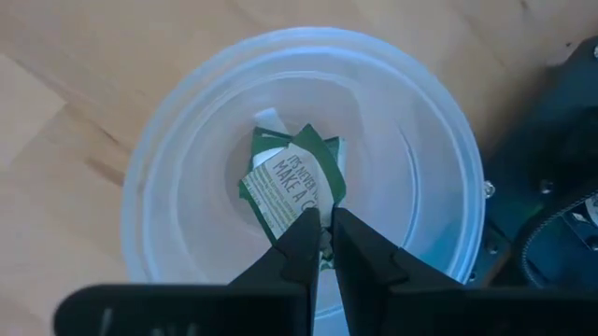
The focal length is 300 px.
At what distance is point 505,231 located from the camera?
0.575 feet

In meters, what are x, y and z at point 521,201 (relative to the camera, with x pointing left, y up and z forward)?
(-0.129, -0.020, 0.174)

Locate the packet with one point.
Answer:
(298,189)

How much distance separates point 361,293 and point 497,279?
0.159 m

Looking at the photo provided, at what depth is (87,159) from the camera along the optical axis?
6.09 inches

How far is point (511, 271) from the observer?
7.06 inches

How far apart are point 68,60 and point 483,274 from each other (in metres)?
0.253

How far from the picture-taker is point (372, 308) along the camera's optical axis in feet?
0.213

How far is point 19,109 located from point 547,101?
10.93 inches

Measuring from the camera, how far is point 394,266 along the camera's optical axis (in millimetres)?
61

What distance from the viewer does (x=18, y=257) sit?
0.156m

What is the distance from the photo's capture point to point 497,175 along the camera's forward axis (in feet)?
0.565

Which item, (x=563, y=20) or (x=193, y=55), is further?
(x=563, y=20)

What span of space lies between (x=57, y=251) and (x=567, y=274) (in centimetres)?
29.0

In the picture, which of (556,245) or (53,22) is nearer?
(53,22)

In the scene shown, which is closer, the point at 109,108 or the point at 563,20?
the point at 109,108

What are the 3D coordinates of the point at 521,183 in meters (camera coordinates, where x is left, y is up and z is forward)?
(-0.128, -0.010, 0.173)

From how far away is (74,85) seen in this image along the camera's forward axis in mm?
149
